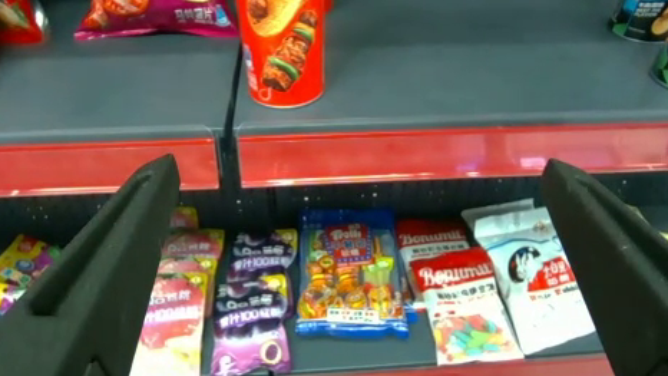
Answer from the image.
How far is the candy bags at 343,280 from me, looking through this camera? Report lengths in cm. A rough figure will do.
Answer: 70 centimetres
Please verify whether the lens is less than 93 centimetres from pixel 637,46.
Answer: Yes
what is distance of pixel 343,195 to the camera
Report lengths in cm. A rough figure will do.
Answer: 81 centimetres
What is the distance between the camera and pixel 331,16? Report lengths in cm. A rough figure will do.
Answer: 53 centimetres
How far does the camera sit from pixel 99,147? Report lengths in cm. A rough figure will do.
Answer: 35 centimetres
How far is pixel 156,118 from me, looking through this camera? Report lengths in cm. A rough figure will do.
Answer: 37 centimetres
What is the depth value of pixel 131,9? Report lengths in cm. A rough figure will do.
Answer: 46 centimetres
